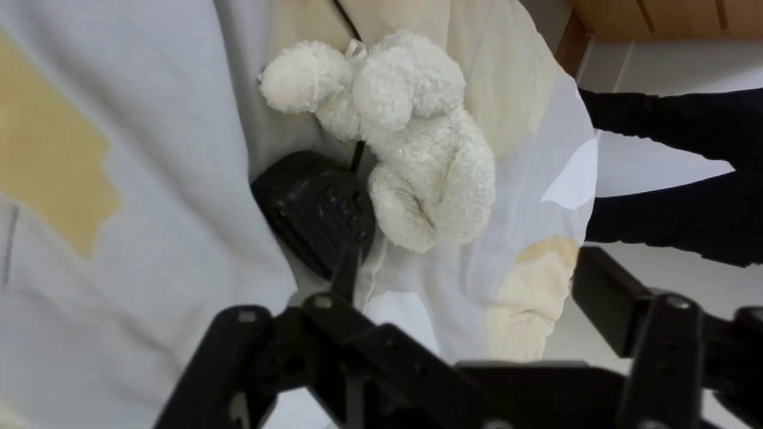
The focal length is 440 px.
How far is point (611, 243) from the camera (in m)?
1.52
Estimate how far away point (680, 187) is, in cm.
112.4
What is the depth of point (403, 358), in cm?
8.8
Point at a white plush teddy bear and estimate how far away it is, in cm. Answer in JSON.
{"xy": [382, 94], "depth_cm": 24.9}
